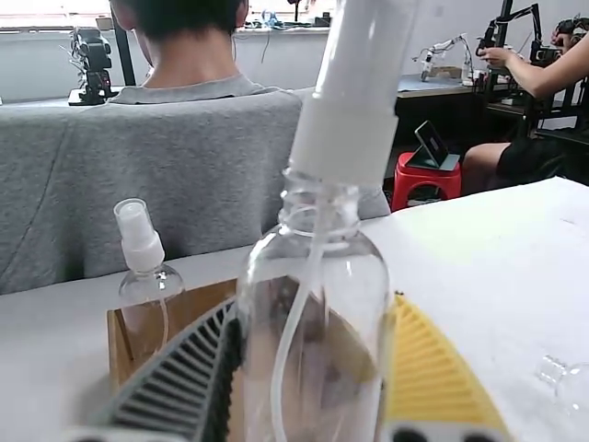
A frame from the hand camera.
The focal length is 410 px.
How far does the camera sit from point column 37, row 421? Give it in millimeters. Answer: roughly 307 millimeters
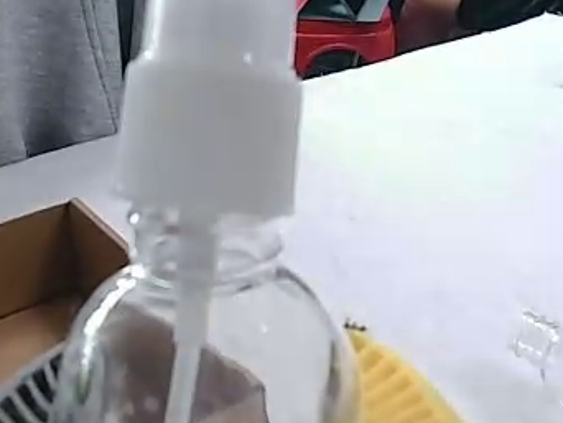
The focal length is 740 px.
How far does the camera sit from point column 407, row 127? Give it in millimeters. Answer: roughly 601 millimeters
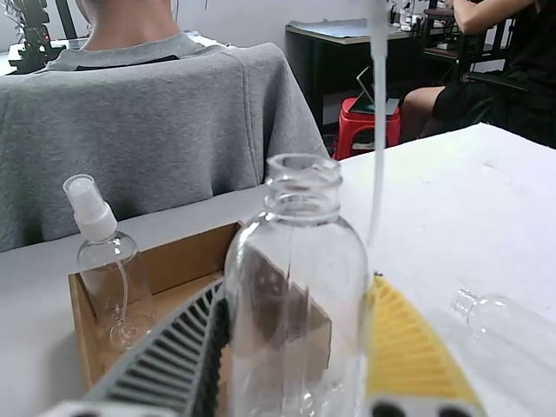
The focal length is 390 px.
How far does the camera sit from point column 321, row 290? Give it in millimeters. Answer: roughly 110 millimeters
